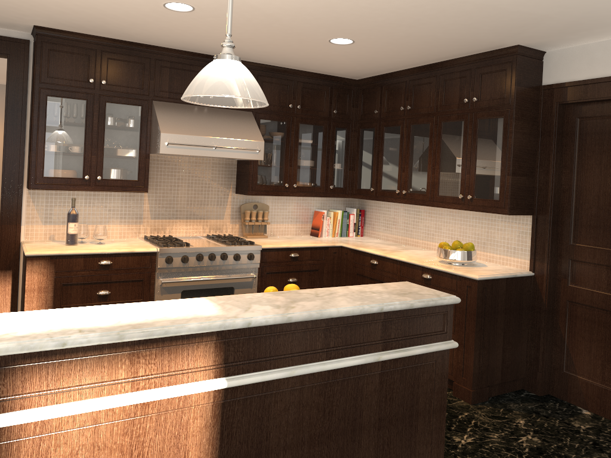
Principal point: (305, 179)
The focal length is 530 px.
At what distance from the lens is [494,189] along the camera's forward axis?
4.02 meters

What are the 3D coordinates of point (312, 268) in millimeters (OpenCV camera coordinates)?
(65, 851, 5010)

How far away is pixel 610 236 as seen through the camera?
3.64m

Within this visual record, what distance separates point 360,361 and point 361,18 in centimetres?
228

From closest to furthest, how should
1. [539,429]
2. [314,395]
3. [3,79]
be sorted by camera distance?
1. [314,395]
2. [539,429]
3. [3,79]

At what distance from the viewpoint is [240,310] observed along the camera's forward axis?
1.76 meters

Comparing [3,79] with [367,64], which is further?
[3,79]

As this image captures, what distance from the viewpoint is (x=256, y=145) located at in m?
4.68

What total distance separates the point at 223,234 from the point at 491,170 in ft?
8.46

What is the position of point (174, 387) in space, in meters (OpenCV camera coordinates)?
(-0.39, 0.62, 1.57)

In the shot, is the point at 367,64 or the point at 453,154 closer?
the point at 453,154

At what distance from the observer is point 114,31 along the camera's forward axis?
13.3 ft

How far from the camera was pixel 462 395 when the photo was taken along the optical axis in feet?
12.4

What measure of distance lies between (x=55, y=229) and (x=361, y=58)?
9.74ft

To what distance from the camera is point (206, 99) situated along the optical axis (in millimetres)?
2037

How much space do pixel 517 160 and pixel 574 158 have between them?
1.31 ft

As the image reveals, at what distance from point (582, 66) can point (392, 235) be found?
7.98 feet

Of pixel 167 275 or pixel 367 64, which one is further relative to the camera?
pixel 367 64

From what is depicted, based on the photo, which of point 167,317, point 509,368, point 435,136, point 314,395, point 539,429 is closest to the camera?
point 167,317

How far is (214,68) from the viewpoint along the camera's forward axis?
1837 mm

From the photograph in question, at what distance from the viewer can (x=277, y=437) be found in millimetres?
1775

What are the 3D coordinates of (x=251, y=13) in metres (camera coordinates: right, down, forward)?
(-0.35, -1.08, 3.43)

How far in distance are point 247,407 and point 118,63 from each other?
3413 mm
